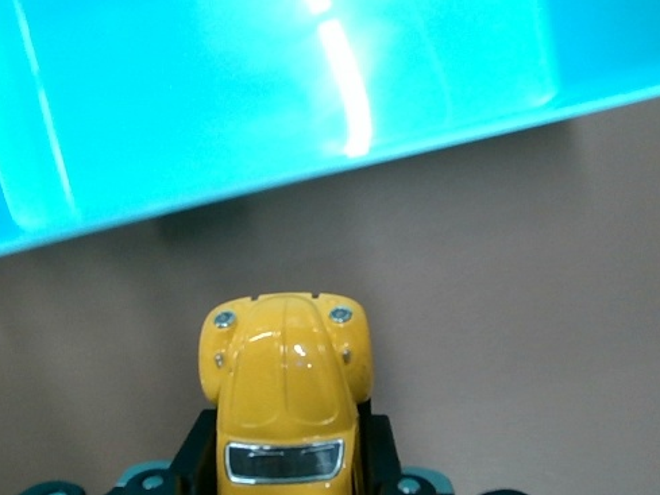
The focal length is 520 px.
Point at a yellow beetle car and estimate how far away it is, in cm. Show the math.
Location: (285, 358)
Edges: (217, 437), (356, 437)
Apparent size = 356 - 217 = 139 px
Real size ≈ 3.5 cm
Distance from the camera = focal length × real size / apparent size = 520 × 3.5 / 139 = 13.1 cm
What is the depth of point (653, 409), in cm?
30.3
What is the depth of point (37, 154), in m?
0.27
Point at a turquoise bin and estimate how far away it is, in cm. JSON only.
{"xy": [89, 81], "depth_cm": 26.9}
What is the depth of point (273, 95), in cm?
27.2
